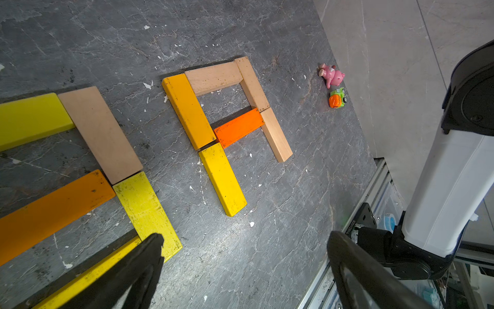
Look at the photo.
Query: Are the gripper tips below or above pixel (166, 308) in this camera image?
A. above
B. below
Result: A
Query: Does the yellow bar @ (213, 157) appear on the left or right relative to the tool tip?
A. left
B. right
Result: A
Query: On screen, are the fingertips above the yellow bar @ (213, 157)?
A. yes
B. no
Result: B
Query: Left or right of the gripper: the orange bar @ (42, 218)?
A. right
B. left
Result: B
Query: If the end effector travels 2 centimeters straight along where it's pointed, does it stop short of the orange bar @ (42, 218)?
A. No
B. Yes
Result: B
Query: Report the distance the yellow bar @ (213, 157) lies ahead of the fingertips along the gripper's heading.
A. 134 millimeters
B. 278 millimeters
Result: A
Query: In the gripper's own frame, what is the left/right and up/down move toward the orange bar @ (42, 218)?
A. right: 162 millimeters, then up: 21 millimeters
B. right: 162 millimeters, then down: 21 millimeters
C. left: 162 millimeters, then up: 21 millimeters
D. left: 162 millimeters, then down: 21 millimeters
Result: D
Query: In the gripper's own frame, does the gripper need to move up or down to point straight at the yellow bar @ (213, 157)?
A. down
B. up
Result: A
